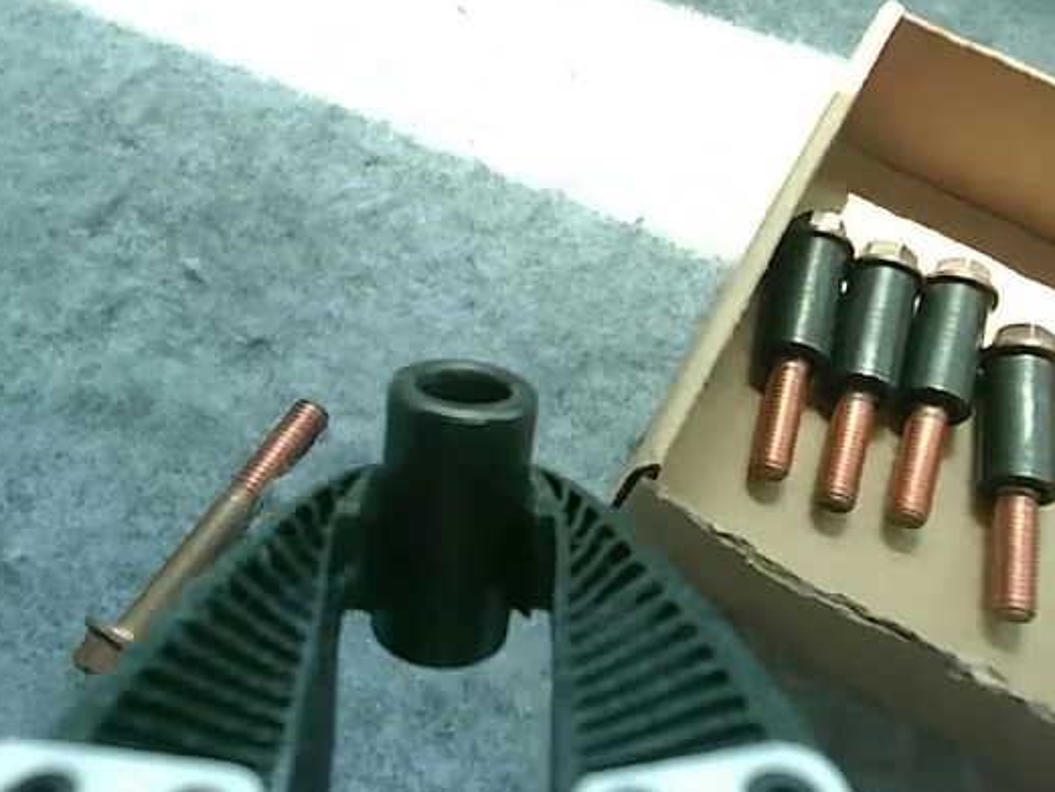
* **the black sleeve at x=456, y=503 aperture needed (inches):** 0.7
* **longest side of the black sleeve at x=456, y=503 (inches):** 1.5
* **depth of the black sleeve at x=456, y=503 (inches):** 4.3
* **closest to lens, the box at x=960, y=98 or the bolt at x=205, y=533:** bolt
